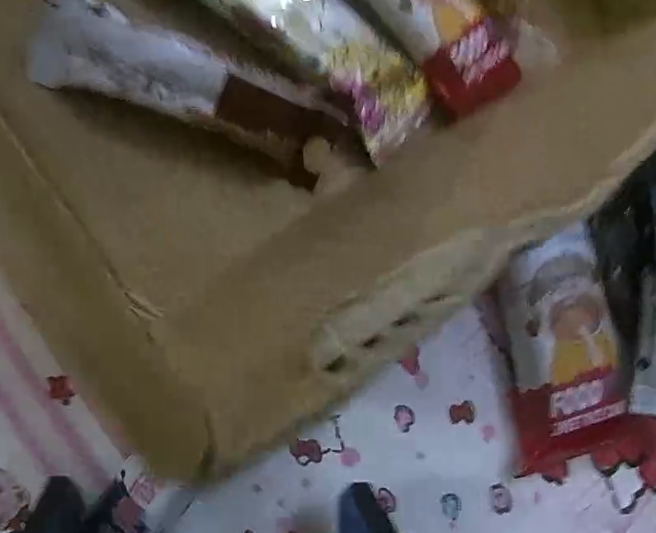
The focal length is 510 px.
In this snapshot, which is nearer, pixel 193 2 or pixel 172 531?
pixel 172 531

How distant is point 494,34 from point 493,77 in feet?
0.057

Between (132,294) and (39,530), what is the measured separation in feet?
0.211

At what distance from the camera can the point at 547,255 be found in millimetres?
145

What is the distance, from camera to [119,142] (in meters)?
0.124

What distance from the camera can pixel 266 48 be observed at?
138 mm

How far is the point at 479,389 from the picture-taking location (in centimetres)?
14.6

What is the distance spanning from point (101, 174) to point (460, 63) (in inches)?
4.55

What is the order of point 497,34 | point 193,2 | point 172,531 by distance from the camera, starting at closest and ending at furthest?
point 172,531, point 193,2, point 497,34

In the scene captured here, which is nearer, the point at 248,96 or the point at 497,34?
the point at 248,96

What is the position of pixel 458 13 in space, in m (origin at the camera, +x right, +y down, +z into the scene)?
(0.048, -0.086, 0.154)

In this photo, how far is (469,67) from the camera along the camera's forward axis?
15.6 centimetres

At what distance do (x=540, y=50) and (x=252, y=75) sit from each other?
125mm

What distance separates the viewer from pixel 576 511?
14.4 centimetres

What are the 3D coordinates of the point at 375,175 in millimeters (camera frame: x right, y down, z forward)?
(14, -27, 147)

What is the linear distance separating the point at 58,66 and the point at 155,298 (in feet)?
0.225

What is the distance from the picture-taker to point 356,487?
0.365 feet

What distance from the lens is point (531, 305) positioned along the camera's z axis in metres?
0.141

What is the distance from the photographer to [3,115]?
11.3cm

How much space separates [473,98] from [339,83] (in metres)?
0.048

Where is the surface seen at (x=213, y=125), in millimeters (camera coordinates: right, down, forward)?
(-27, -36, 124)

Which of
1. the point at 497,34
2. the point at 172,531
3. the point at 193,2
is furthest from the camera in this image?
the point at 497,34

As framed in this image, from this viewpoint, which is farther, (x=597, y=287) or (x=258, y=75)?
(x=597, y=287)
